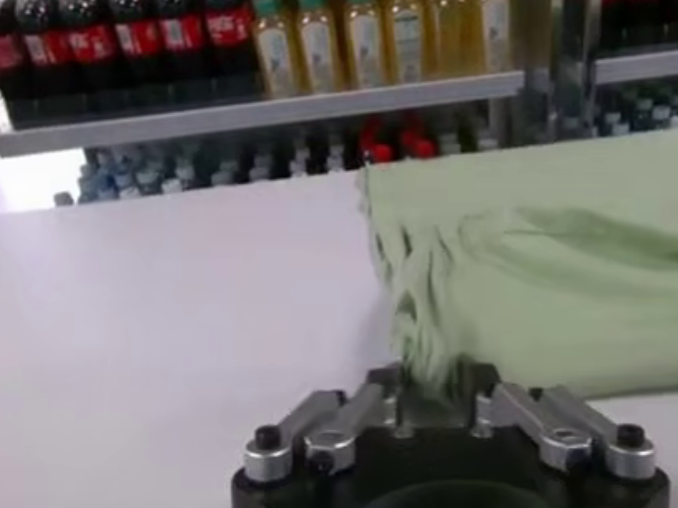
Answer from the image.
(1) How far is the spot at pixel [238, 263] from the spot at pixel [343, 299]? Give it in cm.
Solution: 8 centimeters
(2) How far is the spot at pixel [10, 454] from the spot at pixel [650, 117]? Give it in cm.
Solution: 113 centimeters
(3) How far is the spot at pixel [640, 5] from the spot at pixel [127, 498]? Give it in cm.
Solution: 101 centimeters
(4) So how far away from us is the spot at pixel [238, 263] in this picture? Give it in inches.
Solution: 13 inches
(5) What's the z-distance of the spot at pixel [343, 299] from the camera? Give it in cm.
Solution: 29 centimeters
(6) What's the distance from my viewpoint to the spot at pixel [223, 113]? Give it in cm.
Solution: 92 centimeters
